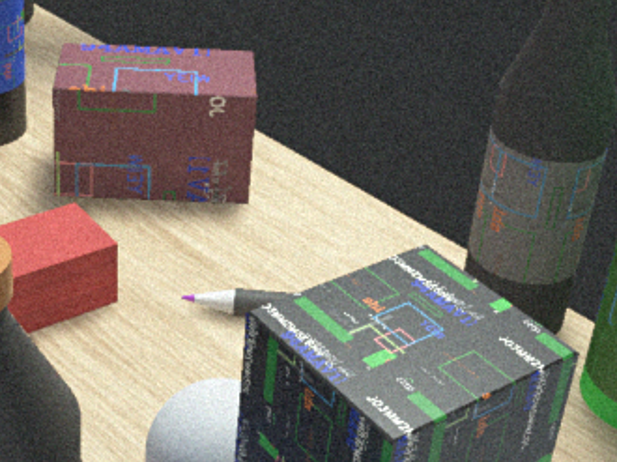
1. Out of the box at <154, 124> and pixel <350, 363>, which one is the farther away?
It would be the box at <154, 124>.
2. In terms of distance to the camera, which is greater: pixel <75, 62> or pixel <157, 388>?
Pixel <75, 62> is deeper.
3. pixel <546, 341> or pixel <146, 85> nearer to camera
Pixel <546, 341> is the nearer one.
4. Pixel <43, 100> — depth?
It's roughly 87.1 centimeters from the lens.
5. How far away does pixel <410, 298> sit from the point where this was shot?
Roughly 37.1 centimeters.
